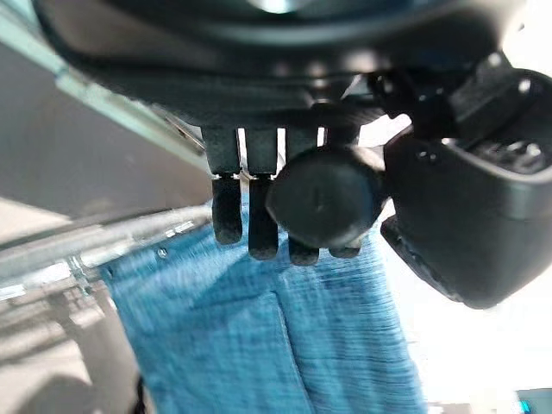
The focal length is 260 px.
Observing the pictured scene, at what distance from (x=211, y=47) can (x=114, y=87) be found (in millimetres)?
25

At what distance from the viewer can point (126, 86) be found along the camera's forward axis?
0.055 meters

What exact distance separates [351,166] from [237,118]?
0.036 metres

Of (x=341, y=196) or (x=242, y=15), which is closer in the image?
(x=242, y=15)

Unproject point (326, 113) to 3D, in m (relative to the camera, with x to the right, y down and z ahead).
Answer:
(0.011, -0.029, 0.075)

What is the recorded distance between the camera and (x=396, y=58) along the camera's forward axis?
0.167 feet

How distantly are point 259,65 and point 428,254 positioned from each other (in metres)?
0.063

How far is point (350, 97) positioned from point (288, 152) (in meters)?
0.043

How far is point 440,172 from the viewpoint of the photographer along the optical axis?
0.193ft

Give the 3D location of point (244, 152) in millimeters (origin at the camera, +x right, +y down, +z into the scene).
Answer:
(-26, -37, 152)

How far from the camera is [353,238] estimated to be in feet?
0.273

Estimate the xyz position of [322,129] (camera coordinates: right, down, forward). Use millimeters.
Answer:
(13, -34, 103)

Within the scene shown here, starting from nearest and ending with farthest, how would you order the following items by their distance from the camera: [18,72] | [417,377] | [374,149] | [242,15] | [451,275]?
[242,15] < [451,275] < [374,149] < [417,377] < [18,72]

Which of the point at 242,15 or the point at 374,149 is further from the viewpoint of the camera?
the point at 374,149

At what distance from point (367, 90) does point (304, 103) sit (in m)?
0.017

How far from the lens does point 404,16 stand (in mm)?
43

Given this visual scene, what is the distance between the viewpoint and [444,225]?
0.063 metres

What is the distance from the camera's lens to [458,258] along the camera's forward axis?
0.210ft

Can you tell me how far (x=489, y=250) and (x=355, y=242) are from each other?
5.1 cm

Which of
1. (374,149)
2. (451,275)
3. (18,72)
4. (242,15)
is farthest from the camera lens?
(18,72)

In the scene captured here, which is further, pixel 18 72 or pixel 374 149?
pixel 18 72

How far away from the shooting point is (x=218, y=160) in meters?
0.115

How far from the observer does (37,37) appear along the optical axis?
0.316 m
